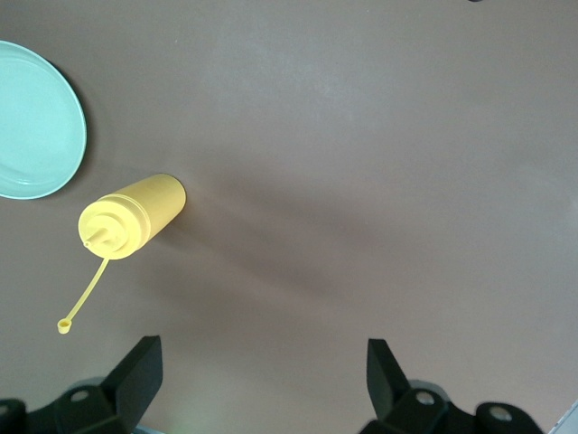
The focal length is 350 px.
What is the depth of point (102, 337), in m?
0.564
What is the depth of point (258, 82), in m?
0.458
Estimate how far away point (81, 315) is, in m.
0.553
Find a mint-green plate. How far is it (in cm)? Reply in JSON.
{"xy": [42, 126], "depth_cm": 47.1}
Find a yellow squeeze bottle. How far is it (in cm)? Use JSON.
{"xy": [121, 221], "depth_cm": 33.7}
